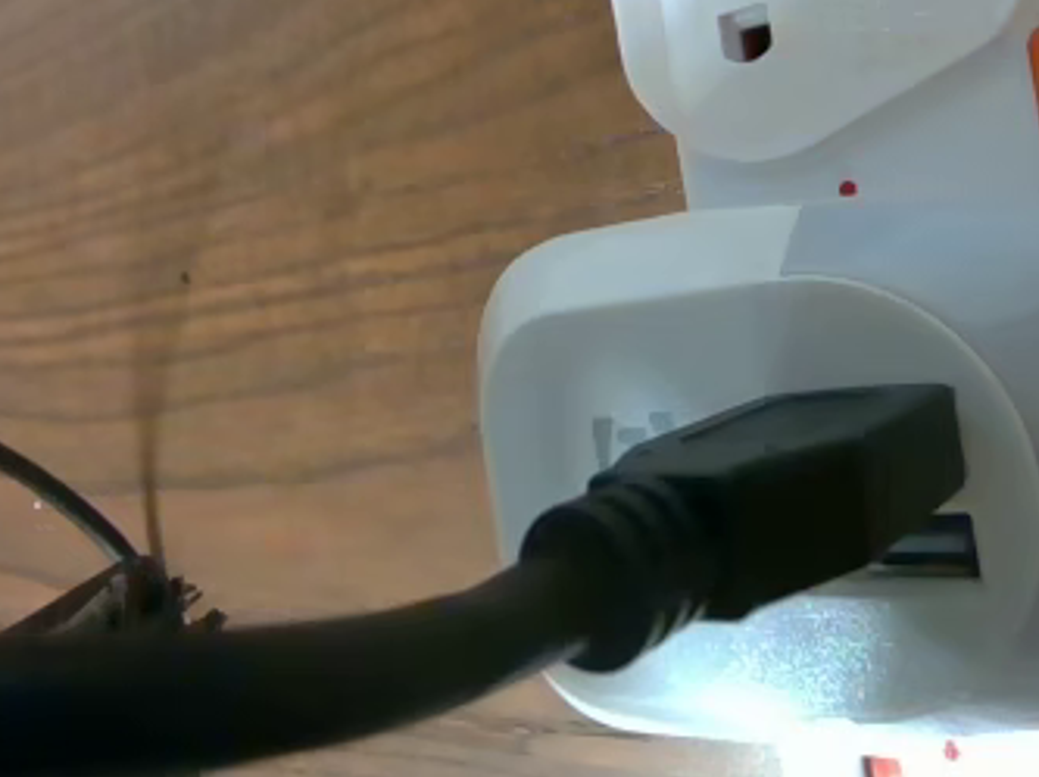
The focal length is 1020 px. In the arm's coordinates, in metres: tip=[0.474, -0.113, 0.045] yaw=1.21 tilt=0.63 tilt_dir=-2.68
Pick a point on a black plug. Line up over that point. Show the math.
Black plug: at (765, 497)
Spot straight below the gripper: (653, 612)
Error right in the picture ≈ 0.024 m
Error up in the picture ≈ 0.022 m
Picture right, in the arm's axes = (cos(yaw), sin(yaw)) = (cos(1.21), sin(1.21)) = (0.353, 0.936)
Picture up, in the arm's axes = (-sin(yaw), cos(yaw)) = (-0.936, 0.353)
Move = error right × picture right + error up × picture up = 0.024 × (0.353, 0.936) + 0.022 × (-0.936, 0.353) = (-0.012, 0.030) m
New position = tip + move = (0.474, -0.113) + (-0.012, 0.030) = (0.462, -0.083) m
Distance to move = √((-0.012)² + 0.030²) = 0.032 m
Lined up already (within 0.02 m)? 0.032 ≥ 0.02, so no
